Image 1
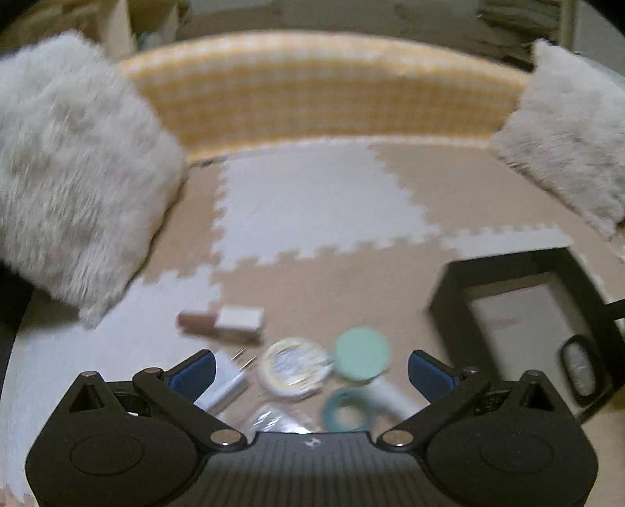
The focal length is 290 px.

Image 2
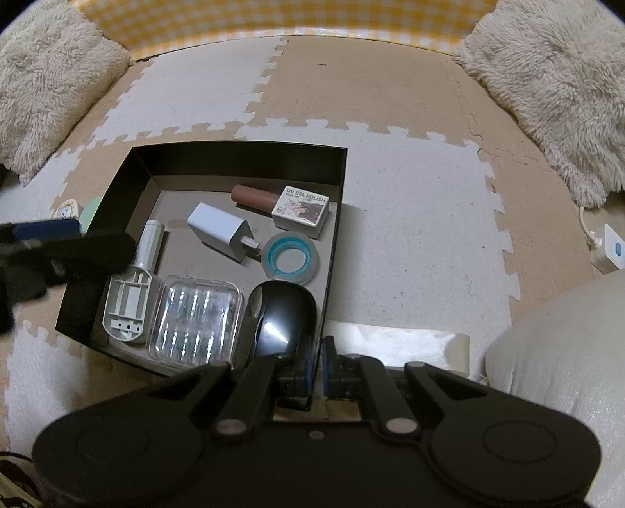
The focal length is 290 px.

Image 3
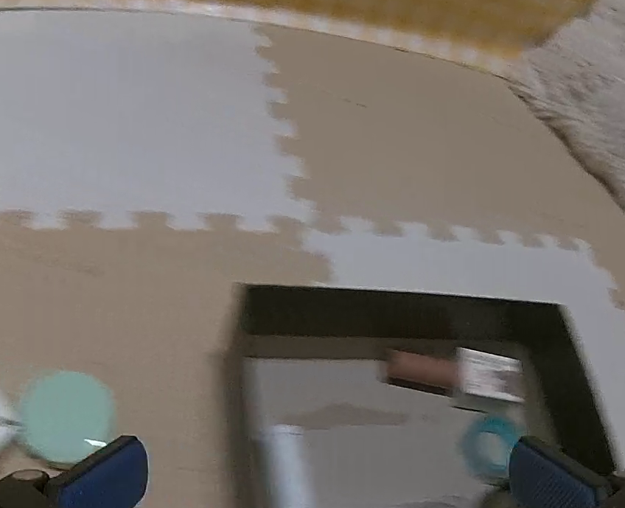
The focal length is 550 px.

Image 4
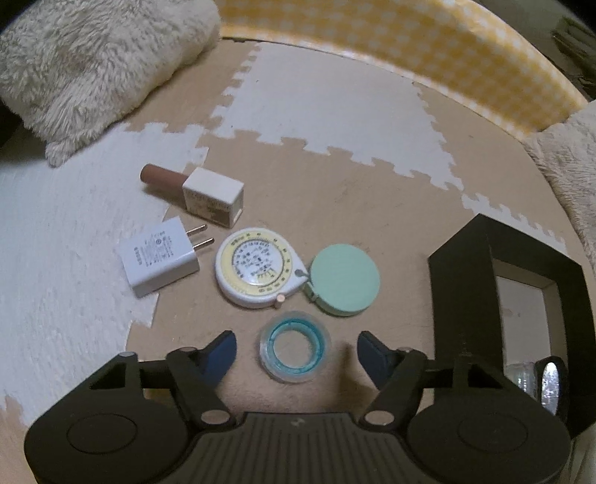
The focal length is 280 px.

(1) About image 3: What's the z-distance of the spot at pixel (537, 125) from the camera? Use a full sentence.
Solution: Looking through the camera, the spot at pixel (537, 125) is about 60.0 centimeters away.
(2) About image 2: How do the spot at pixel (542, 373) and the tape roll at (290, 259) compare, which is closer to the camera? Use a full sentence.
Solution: Of the spot at pixel (542, 373) and the tape roll at (290, 259), the camera is closer to the spot at pixel (542, 373).
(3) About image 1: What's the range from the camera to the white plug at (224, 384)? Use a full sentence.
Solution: Relative to the camera, the white plug at (224, 384) sits at a depth of 21.3 centimeters.
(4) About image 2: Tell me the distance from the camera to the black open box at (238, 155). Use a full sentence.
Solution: The z-distance from the camera to the black open box at (238, 155) is 21.6 centimeters.
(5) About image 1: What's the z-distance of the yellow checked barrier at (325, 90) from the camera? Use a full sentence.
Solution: Along the camera's viewing axis, the yellow checked barrier at (325, 90) is 42.0 centimeters out.
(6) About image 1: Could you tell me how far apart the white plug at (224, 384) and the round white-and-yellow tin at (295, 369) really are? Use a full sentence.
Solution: The white plug at (224, 384) and the round white-and-yellow tin at (295, 369) are 5.8 centimeters apart.
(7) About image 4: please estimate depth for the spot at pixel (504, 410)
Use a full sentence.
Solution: In camera coordinates, the spot at pixel (504, 410) has a depth of 5.2 centimeters.
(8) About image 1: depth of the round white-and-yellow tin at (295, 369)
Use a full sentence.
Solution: Measured from the camera, the round white-and-yellow tin at (295, 369) is 22.7 centimeters away.
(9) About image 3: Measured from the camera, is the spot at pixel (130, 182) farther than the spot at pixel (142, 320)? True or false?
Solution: True
